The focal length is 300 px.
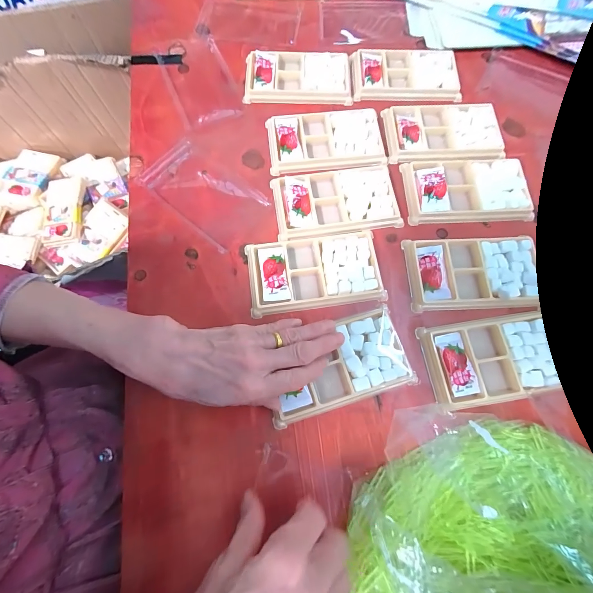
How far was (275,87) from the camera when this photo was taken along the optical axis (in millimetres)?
383

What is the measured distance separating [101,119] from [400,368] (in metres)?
0.726

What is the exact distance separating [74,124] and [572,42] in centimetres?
83.2

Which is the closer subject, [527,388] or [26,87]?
[527,388]

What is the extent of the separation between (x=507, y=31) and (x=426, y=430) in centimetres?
52.7

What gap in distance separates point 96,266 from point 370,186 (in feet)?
1.156

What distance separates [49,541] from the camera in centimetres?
21.8

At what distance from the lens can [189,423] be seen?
269 millimetres

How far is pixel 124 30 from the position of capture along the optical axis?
99.7 cm

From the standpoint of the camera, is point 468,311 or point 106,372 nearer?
point 468,311

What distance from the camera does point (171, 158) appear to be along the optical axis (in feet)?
1.149

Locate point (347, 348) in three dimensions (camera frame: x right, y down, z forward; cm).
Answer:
(4.8, 4.9, 28.3)

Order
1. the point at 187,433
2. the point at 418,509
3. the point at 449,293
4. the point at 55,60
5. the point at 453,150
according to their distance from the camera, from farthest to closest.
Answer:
the point at 55,60
the point at 453,150
the point at 449,293
the point at 187,433
the point at 418,509

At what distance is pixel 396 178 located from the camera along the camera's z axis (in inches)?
14.10

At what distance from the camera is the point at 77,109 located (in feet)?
1.905

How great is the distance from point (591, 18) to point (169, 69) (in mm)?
558

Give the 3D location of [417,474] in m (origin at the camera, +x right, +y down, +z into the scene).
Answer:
(0.101, 0.149, 0.250)

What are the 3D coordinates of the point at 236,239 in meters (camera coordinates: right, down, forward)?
(-0.064, -0.061, 0.322)

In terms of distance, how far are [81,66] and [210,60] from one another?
0.270 m

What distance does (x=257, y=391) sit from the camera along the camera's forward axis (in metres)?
0.234

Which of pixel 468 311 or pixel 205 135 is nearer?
pixel 468 311

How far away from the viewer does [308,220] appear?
0.325m

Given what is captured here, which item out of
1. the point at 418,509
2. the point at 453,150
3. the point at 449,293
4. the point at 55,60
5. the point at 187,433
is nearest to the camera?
the point at 418,509
